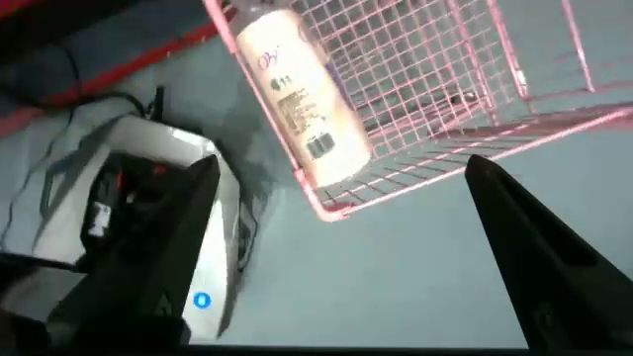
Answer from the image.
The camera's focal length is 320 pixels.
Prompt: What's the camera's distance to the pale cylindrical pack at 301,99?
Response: Depth: 0.346 meters.

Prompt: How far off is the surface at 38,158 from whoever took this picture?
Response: I'd say 1.052 meters.

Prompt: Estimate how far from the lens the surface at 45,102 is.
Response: I'd estimate 0.954 meters.

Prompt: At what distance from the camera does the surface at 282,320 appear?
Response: I'd estimate 1.198 meters.

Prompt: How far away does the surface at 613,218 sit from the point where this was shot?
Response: I'd estimate 1.183 meters.

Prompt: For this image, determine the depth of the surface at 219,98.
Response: About 1.012 meters.

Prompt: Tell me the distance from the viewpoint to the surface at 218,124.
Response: It's about 1.030 meters away.

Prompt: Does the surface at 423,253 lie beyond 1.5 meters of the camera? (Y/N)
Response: N

